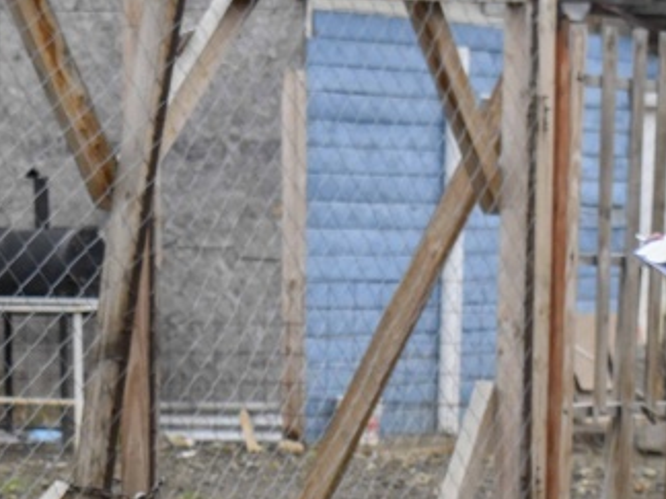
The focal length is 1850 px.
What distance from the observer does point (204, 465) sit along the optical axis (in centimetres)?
1198

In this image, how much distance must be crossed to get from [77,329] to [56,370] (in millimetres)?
2610

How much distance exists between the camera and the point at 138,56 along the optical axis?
5300 millimetres

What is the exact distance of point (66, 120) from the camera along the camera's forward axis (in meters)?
5.20

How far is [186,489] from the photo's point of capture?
10.8 m

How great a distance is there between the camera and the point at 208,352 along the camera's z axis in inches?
554

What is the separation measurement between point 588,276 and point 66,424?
4.98 metres

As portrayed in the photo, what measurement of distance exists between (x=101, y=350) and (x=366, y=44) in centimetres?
923

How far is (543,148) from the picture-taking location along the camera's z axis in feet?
21.7

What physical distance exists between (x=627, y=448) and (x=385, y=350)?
120 cm

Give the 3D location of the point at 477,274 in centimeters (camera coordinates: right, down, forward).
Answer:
(116, 20, 1495)

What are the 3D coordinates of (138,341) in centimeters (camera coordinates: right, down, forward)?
(-56, 27, 532)

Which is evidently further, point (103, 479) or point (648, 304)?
point (648, 304)

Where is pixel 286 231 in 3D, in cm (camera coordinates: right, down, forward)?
(-35, -14, 1383)

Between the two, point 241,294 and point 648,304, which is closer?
point 648,304

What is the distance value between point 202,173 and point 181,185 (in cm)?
19

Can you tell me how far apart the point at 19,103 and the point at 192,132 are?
5.14 feet

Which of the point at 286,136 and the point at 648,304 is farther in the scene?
the point at 286,136

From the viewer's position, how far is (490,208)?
264 inches

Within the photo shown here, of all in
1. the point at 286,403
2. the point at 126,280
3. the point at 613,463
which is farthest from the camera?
the point at 286,403

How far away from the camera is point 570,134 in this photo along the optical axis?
22.2 feet

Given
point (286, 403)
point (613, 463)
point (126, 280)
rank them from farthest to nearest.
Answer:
point (286, 403) → point (613, 463) → point (126, 280)

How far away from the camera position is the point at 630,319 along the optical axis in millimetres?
7267
